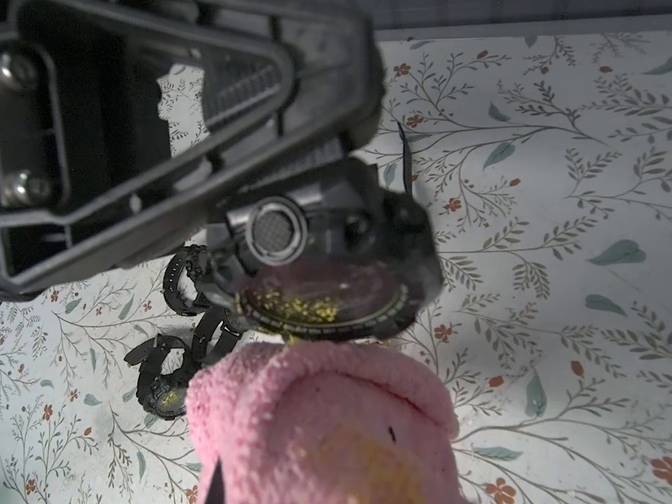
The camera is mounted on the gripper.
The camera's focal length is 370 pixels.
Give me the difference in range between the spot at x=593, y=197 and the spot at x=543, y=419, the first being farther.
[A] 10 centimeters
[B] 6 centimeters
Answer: [B] 6 centimeters
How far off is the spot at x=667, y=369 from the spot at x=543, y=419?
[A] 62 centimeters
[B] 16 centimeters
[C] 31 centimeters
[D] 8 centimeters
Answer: [D] 8 centimeters
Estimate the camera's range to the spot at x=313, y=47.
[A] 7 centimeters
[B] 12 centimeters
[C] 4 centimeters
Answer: [A] 7 centimeters
